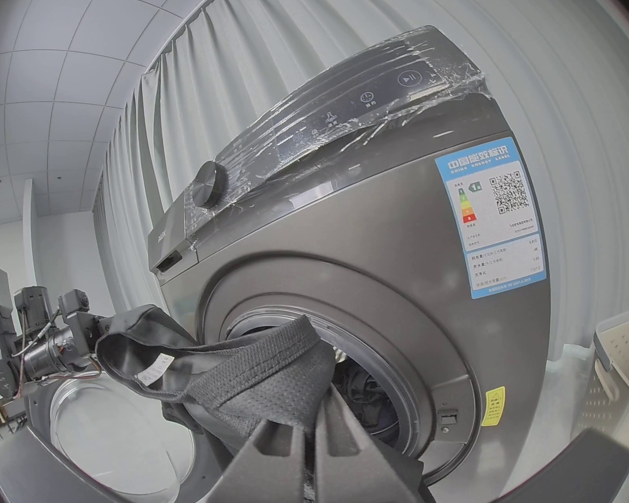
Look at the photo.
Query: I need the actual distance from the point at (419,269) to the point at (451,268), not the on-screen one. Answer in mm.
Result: 27 millimeters
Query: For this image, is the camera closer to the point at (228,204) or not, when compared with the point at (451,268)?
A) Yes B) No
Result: B
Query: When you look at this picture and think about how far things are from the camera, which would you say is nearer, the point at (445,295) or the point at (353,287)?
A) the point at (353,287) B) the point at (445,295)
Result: B
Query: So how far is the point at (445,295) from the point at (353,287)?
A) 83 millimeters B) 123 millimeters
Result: A
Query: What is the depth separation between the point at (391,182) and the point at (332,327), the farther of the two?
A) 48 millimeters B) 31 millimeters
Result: A
